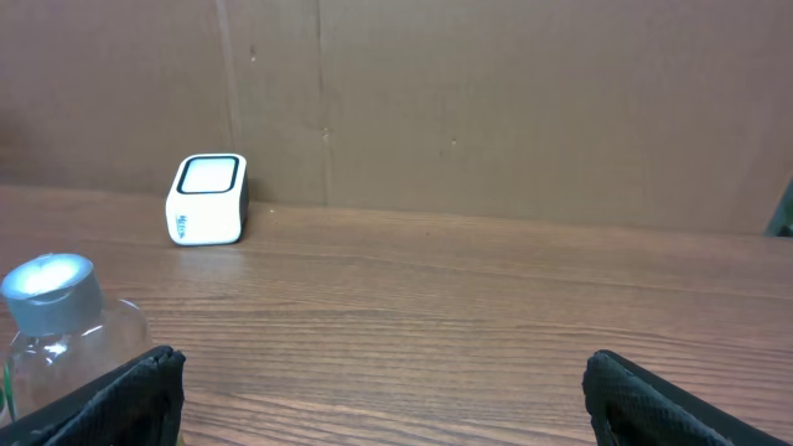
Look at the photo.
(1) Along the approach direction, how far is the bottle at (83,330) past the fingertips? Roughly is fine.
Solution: ~7 centimetres
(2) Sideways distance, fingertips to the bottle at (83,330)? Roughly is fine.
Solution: left: 14 centimetres
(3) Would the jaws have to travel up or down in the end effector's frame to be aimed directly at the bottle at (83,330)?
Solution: down
